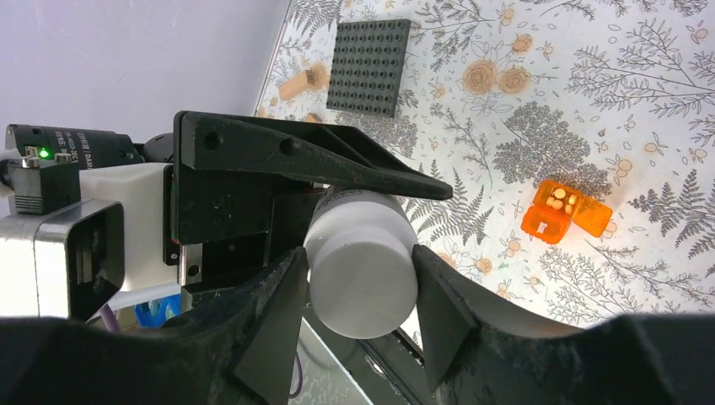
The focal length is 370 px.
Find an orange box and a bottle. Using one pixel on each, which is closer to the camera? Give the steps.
Orange box: pixel (559, 204), depth ≈ 36.9 cm
Bottle: pixel (361, 238), depth ≈ 12.9 cm
Compare the depths: 12.9 < 36.9
Closer to the camera: bottle
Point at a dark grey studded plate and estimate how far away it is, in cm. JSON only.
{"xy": [371, 41], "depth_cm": 51.4}
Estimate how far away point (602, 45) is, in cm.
34.7
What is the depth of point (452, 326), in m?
0.086
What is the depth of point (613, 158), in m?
0.347
